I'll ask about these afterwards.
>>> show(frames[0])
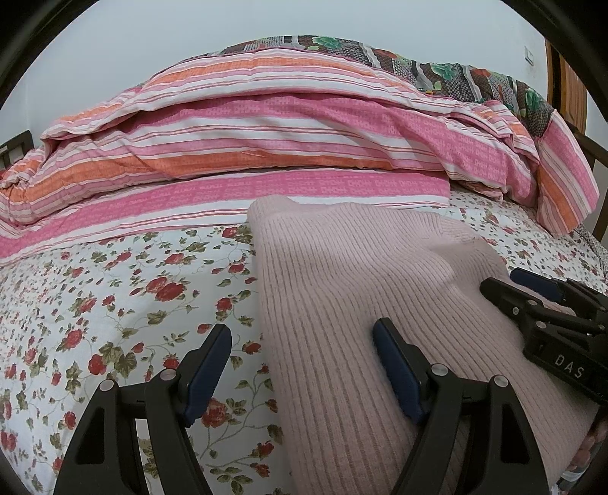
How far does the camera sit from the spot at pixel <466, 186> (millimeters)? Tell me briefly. The depth is 376 mm.
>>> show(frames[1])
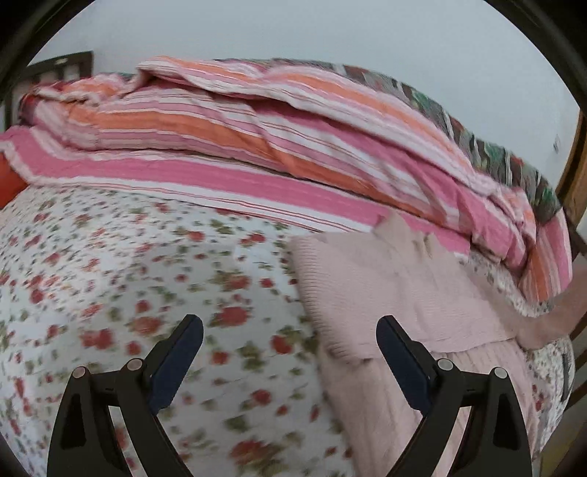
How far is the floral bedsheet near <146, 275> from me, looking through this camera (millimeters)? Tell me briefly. Roughly 180 mm from the viewpoint.
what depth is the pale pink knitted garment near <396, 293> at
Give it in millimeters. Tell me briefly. 248 mm or so.
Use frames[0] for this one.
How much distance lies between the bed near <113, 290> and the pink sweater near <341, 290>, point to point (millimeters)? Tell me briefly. Just about 197 mm.
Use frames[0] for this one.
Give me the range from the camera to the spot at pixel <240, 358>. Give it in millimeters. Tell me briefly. The depth is 128 mm.
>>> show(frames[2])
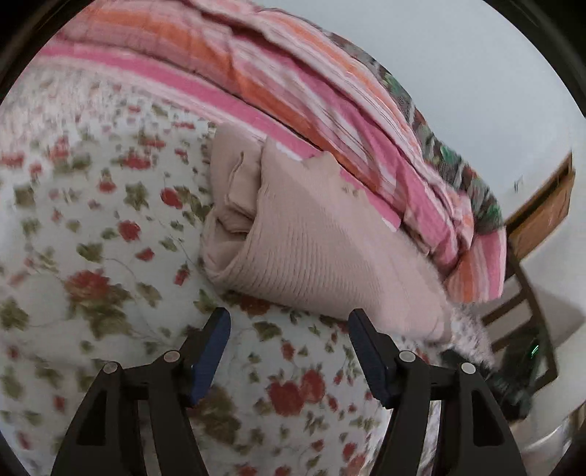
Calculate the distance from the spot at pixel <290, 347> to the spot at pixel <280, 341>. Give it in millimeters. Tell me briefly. Best guess: 8 mm.
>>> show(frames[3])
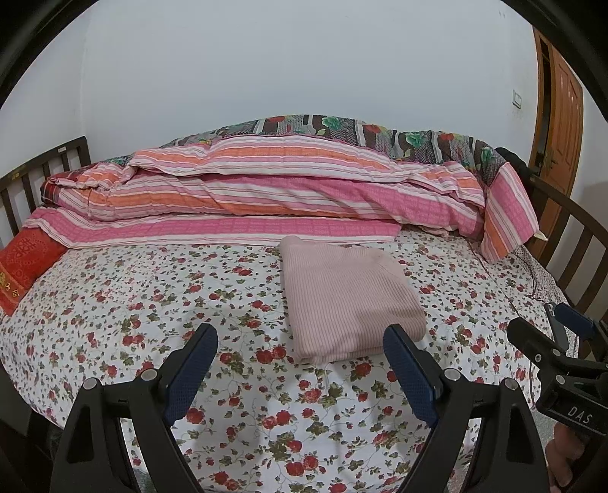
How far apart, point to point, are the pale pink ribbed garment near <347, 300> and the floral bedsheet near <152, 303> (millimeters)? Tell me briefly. approx 337 mm
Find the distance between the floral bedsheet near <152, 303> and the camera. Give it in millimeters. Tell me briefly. Maybe 356 mm.
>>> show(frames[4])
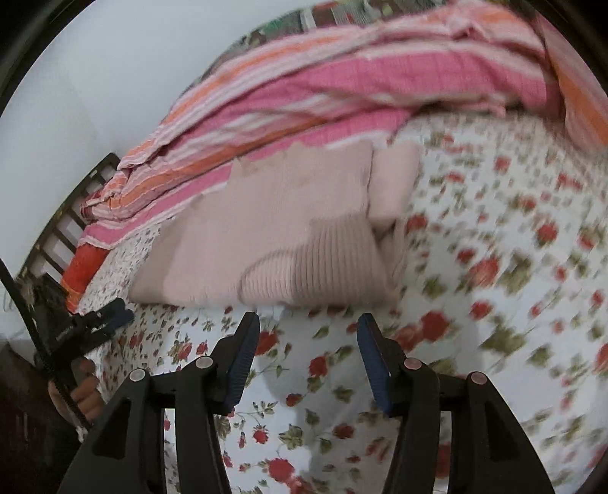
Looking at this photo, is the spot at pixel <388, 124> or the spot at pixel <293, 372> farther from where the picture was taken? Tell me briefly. The spot at pixel <388, 124> lies farther out.
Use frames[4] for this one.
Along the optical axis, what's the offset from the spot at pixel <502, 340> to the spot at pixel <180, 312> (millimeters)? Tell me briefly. It's 140 mm deeper.
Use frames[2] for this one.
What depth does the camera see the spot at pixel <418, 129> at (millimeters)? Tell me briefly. Roughly 476 mm from the viewpoint.
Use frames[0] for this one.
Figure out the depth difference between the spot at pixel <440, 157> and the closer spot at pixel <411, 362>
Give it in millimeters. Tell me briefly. It's 211 mm deeper.
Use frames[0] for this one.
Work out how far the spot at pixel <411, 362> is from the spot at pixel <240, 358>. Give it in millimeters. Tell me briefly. Approximately 95 mm.
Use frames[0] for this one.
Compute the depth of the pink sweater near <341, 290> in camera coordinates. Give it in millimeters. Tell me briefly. Approximately 132 mm.
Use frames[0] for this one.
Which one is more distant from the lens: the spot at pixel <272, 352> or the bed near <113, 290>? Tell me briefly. The bed near <113, 290>.
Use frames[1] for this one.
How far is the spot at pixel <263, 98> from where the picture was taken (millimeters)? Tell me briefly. Maybe 277 mm.
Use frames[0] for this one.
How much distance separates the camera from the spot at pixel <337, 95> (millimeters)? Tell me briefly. 251 mm from the camera.
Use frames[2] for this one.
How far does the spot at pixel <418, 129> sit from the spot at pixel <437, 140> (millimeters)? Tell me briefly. Straight line: 121 mm.
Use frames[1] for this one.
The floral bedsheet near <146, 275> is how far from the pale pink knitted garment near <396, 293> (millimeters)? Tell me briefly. Estimated: 274 mm.
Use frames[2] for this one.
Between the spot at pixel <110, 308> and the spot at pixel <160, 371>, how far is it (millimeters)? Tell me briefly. I'd say 45 mm.
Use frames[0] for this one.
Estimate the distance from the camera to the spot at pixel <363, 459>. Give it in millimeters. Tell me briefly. I'd say 61 mm.
